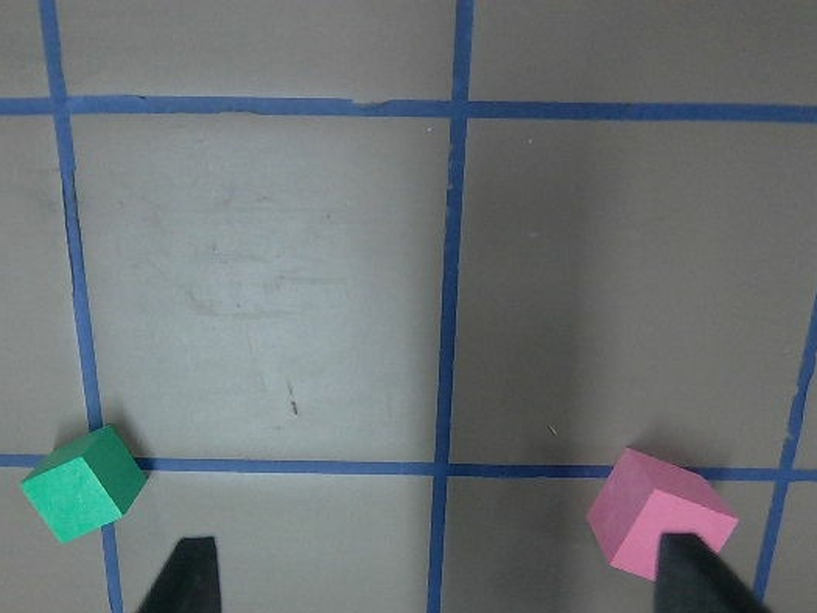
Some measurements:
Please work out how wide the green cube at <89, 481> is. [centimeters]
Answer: 6.6 centimeters.
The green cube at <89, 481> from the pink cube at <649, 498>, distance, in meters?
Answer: 0.348 meters.
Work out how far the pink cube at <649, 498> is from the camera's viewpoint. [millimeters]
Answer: 448 millimeters.
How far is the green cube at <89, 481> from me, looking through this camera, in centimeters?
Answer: 45.4 centimeters.
